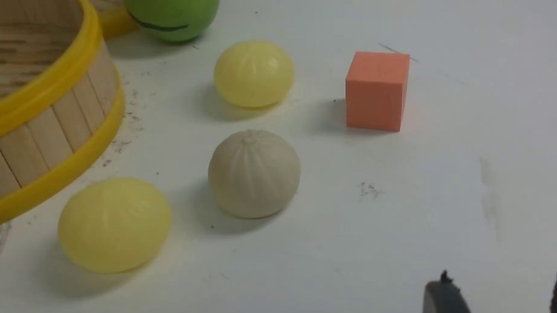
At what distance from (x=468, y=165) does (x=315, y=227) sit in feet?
0.33

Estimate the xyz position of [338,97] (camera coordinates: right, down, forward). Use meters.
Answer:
(0.042, -0.042, 0.393)

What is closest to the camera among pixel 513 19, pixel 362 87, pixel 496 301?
pixel 496 301

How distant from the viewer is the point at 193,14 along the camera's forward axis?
447 mm

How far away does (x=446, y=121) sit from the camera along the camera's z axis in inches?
14.12

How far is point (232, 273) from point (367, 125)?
0.14m

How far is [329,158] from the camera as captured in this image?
1.124ft

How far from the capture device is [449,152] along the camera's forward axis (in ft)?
1.10

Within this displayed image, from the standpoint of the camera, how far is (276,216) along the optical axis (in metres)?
0.31

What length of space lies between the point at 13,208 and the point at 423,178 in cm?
24.2

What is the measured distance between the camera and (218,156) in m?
0.30

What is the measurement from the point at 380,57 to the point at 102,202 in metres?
0.19

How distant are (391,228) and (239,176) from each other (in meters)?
0.09

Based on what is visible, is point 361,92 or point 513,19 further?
point 513,19

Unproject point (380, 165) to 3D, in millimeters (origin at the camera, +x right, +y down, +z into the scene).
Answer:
(62, 6, 333)

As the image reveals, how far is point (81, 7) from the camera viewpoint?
0.40 meters

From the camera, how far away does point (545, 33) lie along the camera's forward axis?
0.43 m

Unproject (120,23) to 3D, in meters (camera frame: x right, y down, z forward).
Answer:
(-0.137, -0.114, 0.489)

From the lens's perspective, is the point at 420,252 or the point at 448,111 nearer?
the point at 420,252

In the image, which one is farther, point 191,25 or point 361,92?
point 191,25

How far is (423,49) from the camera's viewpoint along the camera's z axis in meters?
0.43

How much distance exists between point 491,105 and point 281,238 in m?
0.17

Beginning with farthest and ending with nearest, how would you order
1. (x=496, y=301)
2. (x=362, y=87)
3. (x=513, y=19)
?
(x=513, y=19)
(x=362, y=87)
(x=496, y=301)
